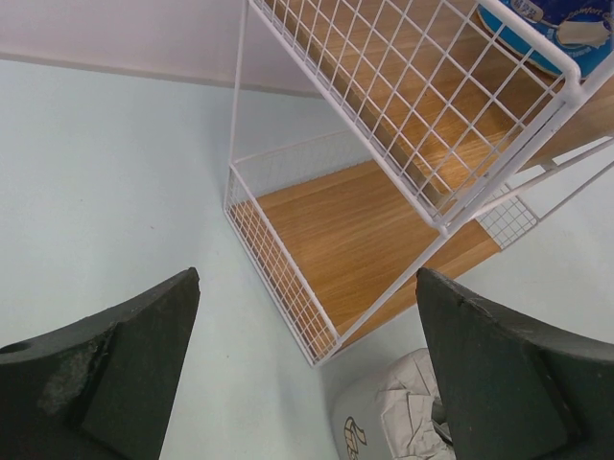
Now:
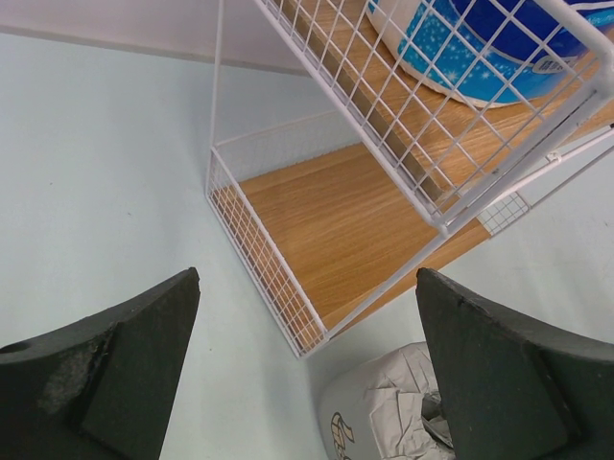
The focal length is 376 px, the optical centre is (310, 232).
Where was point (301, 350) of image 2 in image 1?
[315, 357]
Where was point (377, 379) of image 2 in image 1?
[388, 382]
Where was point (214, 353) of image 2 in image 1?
[231, 359]
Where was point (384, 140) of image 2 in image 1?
[388, 151]
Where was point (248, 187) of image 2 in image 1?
[265, 202]
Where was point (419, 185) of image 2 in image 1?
[421, 191]
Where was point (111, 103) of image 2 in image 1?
[138, 126]
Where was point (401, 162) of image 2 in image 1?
[404, 171]
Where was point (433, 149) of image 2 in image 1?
[433, 159]
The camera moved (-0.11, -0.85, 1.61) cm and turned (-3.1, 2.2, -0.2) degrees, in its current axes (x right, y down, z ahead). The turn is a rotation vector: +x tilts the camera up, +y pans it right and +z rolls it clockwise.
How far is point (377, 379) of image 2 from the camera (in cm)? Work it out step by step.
Match in image 1: (388, 382)
Lens distortion: small
Without the rotation = (388, 382) rotated by (3.1, -2.2, 0.2) degrees = (371, 358)
Parallax in y = 358 - 379 = -21 px
Pixels from centre = 358 - 232 = 126 px
Depth = (focal length * move down - pixels from centre * move ahead) / parallax = (376 * (-0.85) - 126 * 1.61) / (-21) = (-319.6 - 202.86) / (-21) = -522.46 / (-21) = 24.9 cm
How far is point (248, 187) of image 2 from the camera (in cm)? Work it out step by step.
Match in image 1: (265, 202)
Lens distortion: small
Without the rotation = (265, 202) rotated by (3.1, -2.2, 0.2) degrees = (250, 181)
Parallax in y = 181 - 187 = -6 px, too small to triangulate
Depth ~ 40.5 cm
